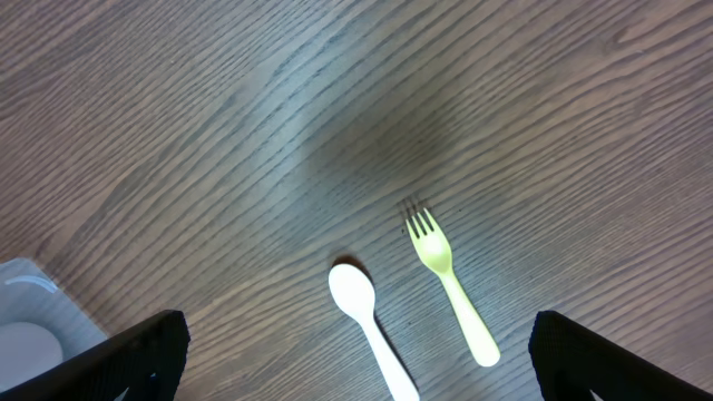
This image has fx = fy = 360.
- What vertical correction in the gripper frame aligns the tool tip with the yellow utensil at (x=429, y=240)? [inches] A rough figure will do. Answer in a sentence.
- For the arm to point straight at the yellow utensil at (x=429, y=240), its up/down shift in the gripper frame is 3 in down.
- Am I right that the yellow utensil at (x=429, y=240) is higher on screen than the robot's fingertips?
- Yes.
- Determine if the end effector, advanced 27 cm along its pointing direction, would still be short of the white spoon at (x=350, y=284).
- no
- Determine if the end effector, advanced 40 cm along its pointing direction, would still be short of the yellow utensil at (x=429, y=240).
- no
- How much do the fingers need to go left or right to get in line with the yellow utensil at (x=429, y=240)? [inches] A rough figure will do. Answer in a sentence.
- For the fingers to line up with the yellow utensil at (x=429, y=240), the hand should shift 2 in right.
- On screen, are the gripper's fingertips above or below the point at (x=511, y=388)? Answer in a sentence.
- The gripper's fingertips appear above the point at (x=511, y=388) in the image.
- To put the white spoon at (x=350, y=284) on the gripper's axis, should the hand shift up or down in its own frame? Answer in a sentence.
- For pointing at the white spoon at (x=350, y=284), the required vertical shift in gripper coordinates is down.
